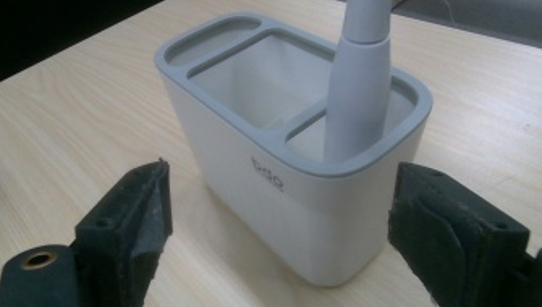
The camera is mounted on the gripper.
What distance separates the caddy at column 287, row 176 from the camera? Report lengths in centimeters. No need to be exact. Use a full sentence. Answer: In camera coordinates, the caddy at column 287, row 176 has a depth of 14 cm.
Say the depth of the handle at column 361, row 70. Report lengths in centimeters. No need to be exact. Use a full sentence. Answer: As far as I can tell, the handle at column 361, row 70 is 12 cm from the camera.
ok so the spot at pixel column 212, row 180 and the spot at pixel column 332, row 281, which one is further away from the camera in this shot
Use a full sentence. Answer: Out of the spot at pixel column 212, row 180 and the spot at pixel column 332, row 281, the one further from the camera is the spot at pixel column 212, row 180.
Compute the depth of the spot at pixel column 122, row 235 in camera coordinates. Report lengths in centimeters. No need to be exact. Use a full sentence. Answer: The spot at pixel column 122, row 235 has a depth from the camera of 6 cm.
